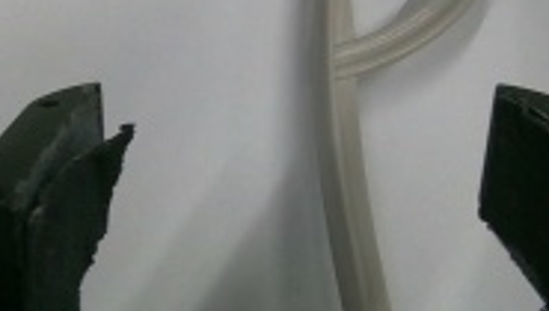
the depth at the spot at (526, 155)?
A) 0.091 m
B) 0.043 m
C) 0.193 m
A
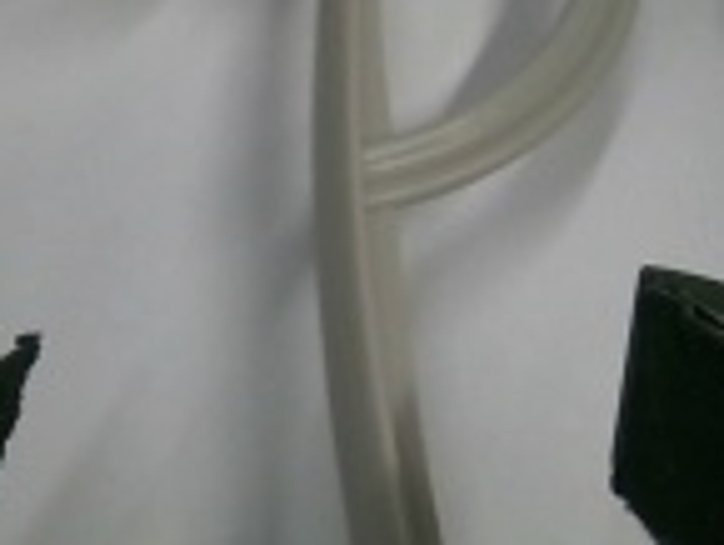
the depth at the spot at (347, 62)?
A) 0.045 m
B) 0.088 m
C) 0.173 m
C
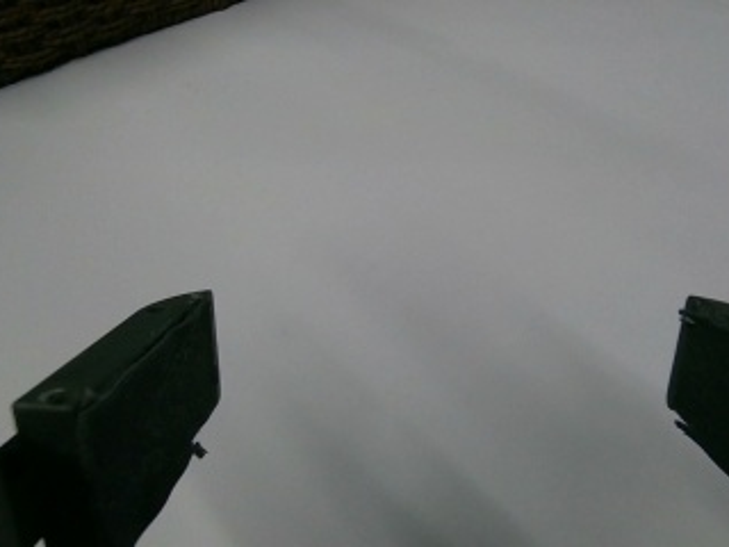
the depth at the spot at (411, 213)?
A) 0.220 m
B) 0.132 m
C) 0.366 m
A
